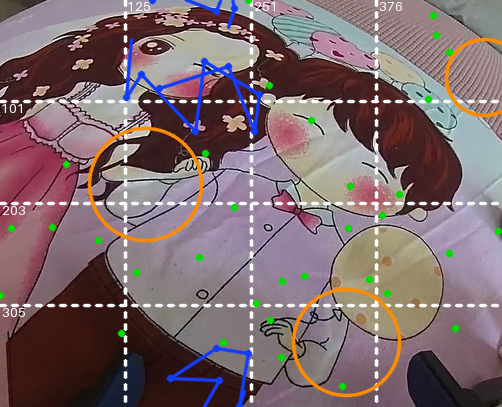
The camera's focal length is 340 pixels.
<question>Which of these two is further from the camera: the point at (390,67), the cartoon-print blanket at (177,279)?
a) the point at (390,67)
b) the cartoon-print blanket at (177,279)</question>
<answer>a</answer>
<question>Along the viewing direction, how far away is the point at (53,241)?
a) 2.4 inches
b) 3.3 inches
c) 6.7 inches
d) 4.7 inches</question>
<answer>d</answer>
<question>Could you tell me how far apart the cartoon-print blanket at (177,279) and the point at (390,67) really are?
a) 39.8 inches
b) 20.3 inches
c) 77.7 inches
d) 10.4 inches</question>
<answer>d</answer>
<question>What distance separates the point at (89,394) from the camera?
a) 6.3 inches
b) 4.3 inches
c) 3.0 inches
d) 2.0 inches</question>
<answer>c</answer>
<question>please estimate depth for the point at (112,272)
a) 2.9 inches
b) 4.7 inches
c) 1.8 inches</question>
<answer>b</answer>
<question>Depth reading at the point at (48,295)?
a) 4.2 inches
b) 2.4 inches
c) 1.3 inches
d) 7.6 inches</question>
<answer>a</answer>
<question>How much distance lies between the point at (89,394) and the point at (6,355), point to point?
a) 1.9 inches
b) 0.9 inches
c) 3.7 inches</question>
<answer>a</answer>
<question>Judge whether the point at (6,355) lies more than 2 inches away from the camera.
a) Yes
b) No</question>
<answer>a</answer>
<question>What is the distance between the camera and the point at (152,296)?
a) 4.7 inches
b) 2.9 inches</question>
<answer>a</answer>
